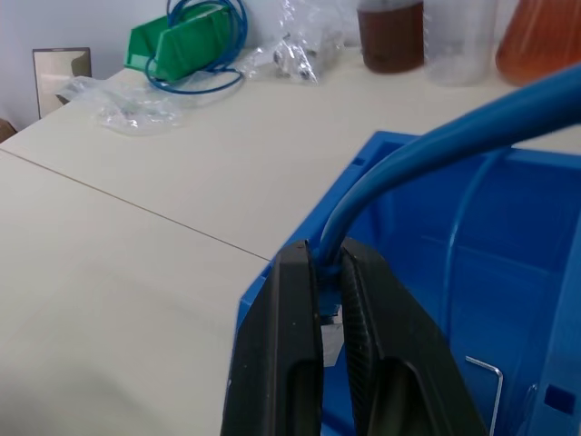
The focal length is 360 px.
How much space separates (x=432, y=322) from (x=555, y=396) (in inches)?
3.33

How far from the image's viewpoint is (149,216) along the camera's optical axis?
1.204 feet

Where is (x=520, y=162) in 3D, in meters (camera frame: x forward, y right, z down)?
(0.177, 0.119, -0.029)

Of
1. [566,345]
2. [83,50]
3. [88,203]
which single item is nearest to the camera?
[566,345]

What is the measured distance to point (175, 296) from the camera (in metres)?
0.280

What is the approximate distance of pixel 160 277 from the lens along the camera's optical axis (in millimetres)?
299

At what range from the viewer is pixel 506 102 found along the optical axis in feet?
0.150

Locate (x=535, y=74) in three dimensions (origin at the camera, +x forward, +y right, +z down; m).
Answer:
(0.367, 0.262, -0.152)

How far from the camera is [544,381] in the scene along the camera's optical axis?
0.375 ft

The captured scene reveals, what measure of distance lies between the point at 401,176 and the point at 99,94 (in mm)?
664

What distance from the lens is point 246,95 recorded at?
1.722ft

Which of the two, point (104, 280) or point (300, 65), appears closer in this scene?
point (104, 280)

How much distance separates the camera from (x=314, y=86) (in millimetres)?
495

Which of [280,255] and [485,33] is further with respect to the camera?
[485,33]

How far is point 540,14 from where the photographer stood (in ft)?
1.115

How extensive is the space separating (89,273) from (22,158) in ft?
1.263

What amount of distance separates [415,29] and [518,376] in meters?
0.388

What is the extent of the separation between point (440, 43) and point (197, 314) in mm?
380

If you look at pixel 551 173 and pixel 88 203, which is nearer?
pixel 551 173

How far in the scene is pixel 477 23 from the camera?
36.2 centimetres

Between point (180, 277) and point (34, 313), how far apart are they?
137 millimetres

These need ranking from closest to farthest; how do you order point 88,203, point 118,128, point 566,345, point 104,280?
1. point 566,345
2. point 104,280
3. point 88,203
4. point 118,128

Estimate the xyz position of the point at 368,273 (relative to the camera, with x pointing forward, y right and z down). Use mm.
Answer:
(74, 17, 12)
